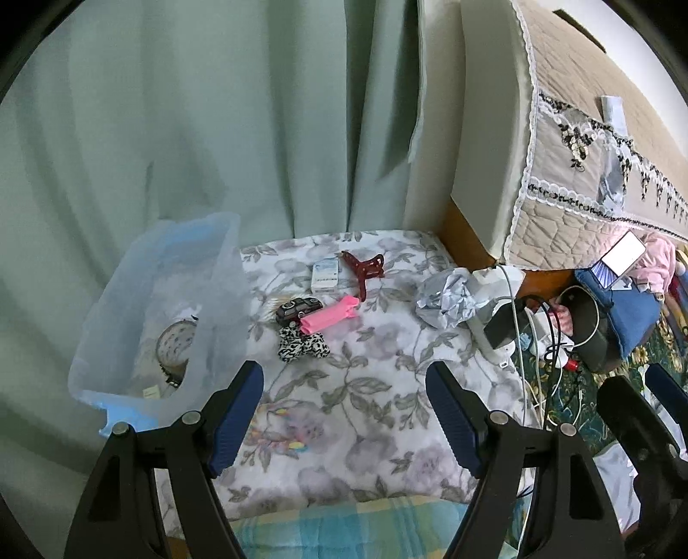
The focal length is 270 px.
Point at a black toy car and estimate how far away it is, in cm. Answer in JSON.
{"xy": [290, 313], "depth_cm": 37.2}
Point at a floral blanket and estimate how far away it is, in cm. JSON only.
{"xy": [347, 425], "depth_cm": 30.7}
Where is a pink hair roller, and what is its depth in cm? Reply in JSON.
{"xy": [326, 317], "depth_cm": 36.9}
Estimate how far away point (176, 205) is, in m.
0.439
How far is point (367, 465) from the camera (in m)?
0.270
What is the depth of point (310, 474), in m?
0.265
